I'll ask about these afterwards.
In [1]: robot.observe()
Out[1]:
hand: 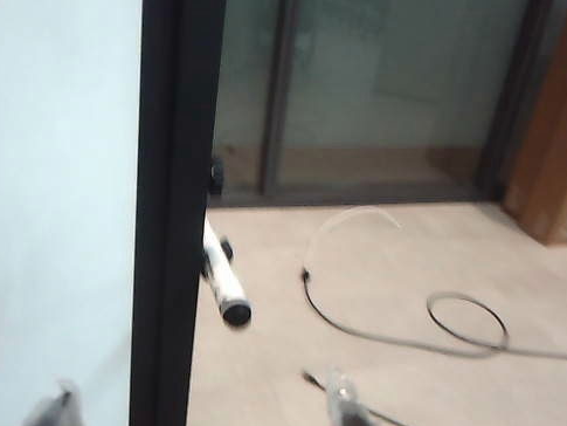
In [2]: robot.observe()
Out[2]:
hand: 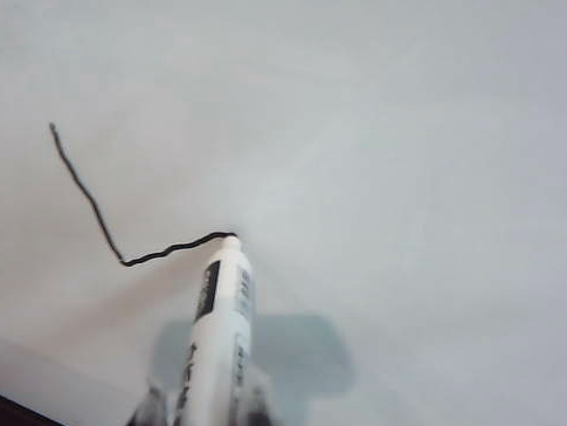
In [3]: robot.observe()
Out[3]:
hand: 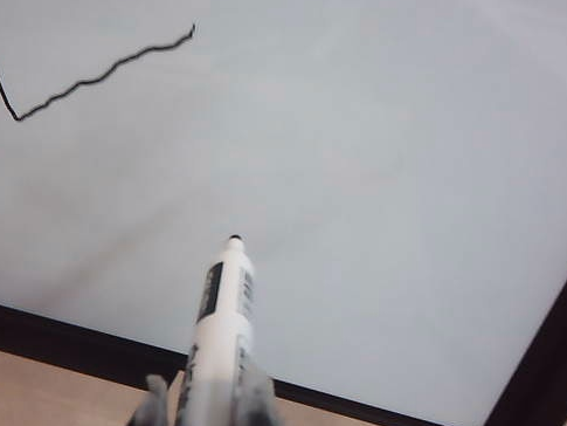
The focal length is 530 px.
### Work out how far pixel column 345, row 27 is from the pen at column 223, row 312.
17.9 centimetres

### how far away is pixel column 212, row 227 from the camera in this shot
32.6 centimetres

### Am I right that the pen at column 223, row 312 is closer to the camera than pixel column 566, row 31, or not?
Yes

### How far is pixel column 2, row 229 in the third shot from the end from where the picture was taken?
26.8 centimetres

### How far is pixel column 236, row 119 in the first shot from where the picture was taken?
205.3 centimetres

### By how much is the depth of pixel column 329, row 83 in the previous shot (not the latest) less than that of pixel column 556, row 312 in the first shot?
178.2 centimetres

